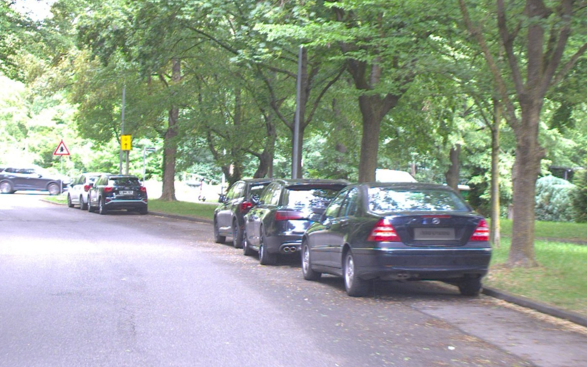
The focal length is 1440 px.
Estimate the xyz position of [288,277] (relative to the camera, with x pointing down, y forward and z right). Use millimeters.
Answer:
(1388, 21349, -81)

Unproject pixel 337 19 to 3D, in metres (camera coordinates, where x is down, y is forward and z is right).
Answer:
(-3.53, 31.23, 0.97)

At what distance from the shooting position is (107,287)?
19292 mm

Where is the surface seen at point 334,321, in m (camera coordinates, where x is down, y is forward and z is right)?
(1.43, 14.89, 0.43)

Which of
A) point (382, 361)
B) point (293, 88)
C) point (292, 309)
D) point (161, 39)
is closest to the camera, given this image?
point (382, 361)

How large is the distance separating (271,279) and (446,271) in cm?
454

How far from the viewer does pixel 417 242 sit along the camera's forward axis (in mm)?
16918

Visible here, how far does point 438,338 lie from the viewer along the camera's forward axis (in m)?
13.7

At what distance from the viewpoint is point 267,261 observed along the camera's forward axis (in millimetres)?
25253

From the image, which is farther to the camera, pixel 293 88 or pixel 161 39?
pixel 293 88

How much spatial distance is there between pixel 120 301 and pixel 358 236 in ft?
9.77

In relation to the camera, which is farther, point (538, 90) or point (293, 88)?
point (293, 88)

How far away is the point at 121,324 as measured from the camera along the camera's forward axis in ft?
48.1

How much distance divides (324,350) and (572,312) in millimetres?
3890

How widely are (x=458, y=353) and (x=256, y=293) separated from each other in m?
6.55

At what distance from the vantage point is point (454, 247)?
17.0m

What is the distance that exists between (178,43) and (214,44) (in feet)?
4.33

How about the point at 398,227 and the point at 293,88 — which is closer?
the point at 398,227

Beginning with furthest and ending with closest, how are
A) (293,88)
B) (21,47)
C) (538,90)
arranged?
(21,47)
(293,88)
(538,90)

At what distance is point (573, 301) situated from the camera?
1634cm

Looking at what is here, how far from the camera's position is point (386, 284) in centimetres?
1770

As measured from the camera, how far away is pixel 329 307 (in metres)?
16.7

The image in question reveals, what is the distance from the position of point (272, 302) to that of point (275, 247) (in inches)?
249
